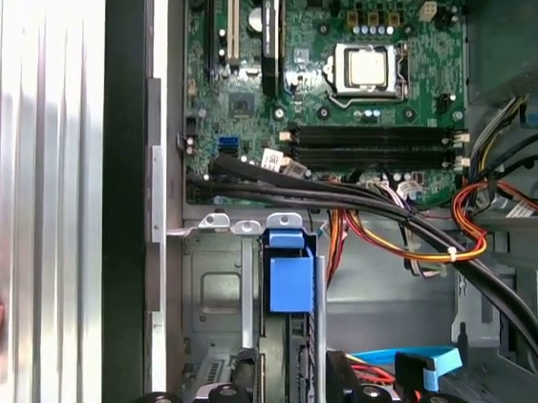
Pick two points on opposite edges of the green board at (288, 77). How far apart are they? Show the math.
Actual size ≈ 24.2 cm
Opposite edges: (186, 77), (463, 77)
Size in the image = 463 − 186 = 277 px
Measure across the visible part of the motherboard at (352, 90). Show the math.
Actual size ≈ 24.4 cm
Opposite edges: (185, 86), (465, 93)
Size in the image = √((465 − 185)² + (93 − 86)²) = 280 px
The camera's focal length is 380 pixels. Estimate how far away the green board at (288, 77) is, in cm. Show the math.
Depth = focal length × actual size ÷ size in the image = 380 × 24.2 ÷ 277 = 33.2 cm
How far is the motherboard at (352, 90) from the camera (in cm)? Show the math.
Depth = focal length × actual size ÷ size in the image = 380 × 24.4 ÷ 280 = 33.1 cm
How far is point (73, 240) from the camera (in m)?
0.34
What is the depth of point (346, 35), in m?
0.33
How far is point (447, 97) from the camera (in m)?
0.32
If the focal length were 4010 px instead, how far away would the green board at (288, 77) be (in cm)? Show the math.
Depth = focal length × actual size ÷ size in the image = 4010 × 24.2 ÷ 277 = 350.3 cm
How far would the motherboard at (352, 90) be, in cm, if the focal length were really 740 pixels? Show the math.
Depth = focal length × actual size ÷ size in the image = 740 × 24.4 ÷ 280 = 64.5 cm
